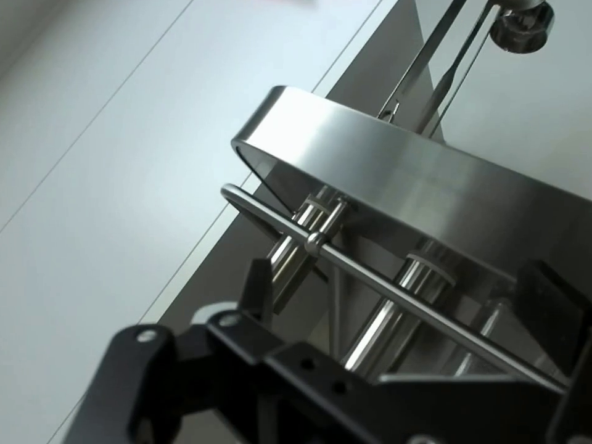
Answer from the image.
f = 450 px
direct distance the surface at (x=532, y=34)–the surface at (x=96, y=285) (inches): 26
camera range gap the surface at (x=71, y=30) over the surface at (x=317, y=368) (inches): 28
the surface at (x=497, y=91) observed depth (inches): 31
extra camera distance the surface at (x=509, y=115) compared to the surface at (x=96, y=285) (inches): 10
